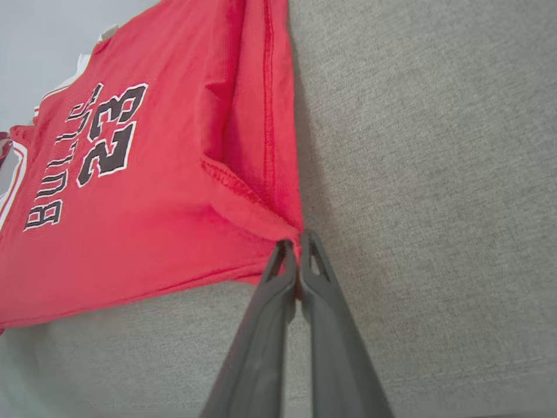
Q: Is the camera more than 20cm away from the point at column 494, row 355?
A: No.
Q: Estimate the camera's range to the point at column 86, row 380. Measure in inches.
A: Approximately 9.0in.
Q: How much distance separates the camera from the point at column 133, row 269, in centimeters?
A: Approximately 20.0cm.
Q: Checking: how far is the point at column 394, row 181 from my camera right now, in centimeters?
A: Approximately 13.3cm.
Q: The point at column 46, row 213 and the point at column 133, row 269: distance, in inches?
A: Approximately 6.1in.
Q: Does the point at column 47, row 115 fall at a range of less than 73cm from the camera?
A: Yes.
